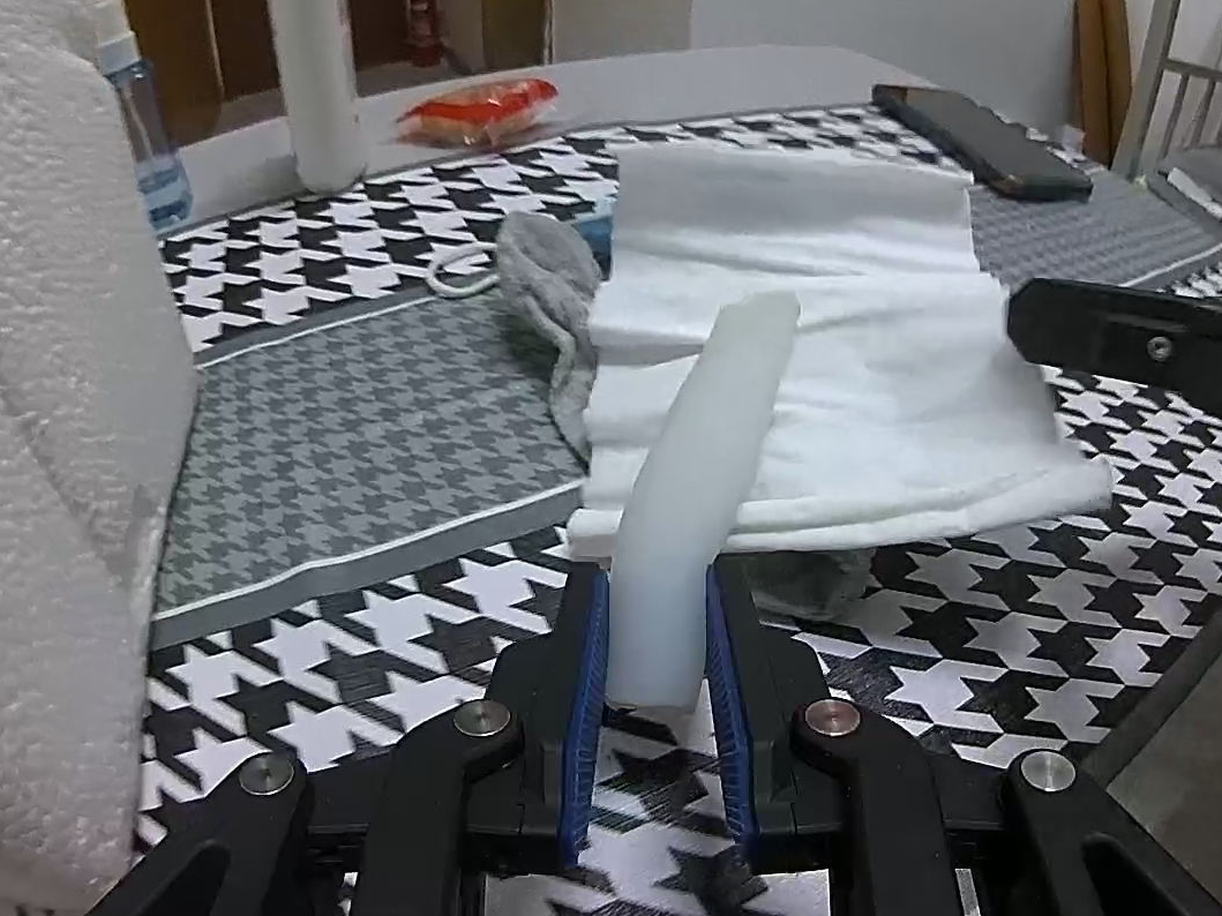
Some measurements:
1. I'd like to know which is nearer the camera: the foam tube at (695, 478) or the white towel at (913, 425). Answer in a sentence.
Measured from the camera, the closer of the foam tube at (695, 478) and the white towel at (913, 425) is the foam tube.
2. Judging by the image, how wide do you think the foam tube at (695, 478) is in cm? Answer in a sentence.
A grasp on the foam tube at (695, 478) requires a jaw opening of about 2.1 cm.
